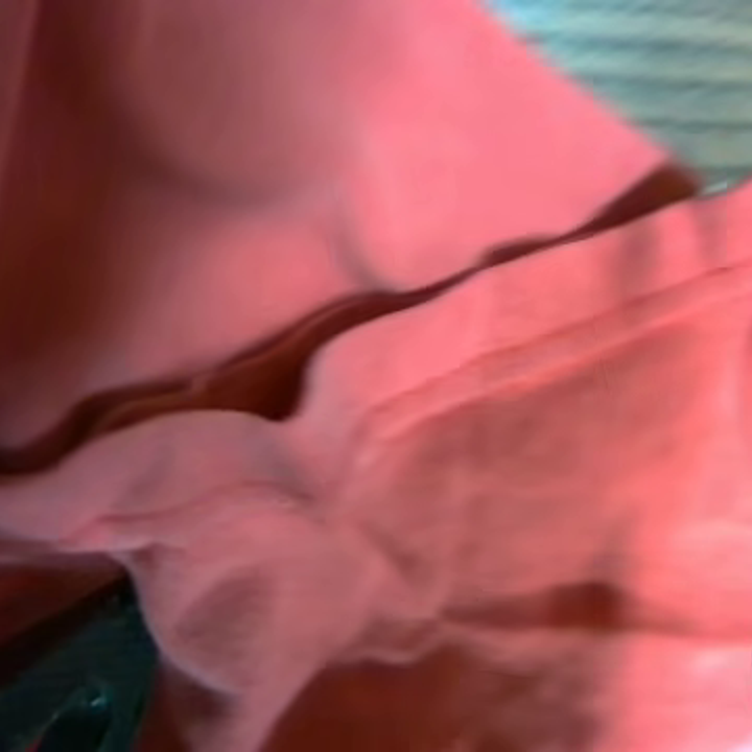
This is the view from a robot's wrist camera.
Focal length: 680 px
To bring the jaws onto the cloth located at (230,431) vertically in the wrist view, the gripper should travel 0.017 meters up.
The lateral correction needed for the cloth located at (230,431) is to the left.
Measured from the camera, the cloth located at (230,431) is 0.108 meters away.
